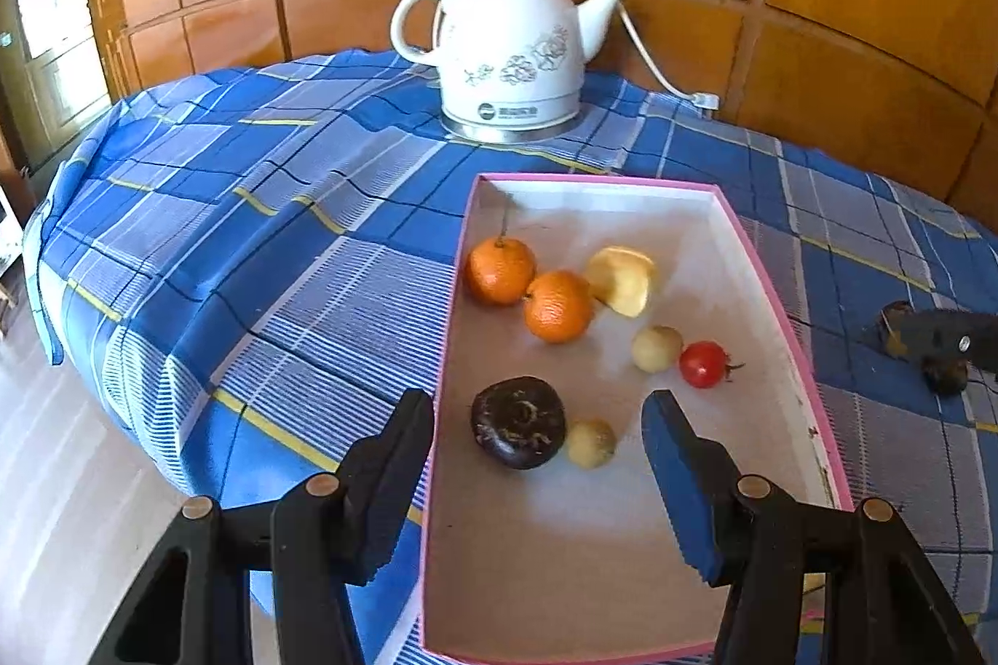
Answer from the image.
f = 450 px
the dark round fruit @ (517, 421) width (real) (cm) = 4.2
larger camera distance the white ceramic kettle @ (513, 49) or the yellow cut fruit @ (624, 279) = white ceramic kettle
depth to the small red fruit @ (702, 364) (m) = 0.218
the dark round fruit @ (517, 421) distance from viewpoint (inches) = 7.4
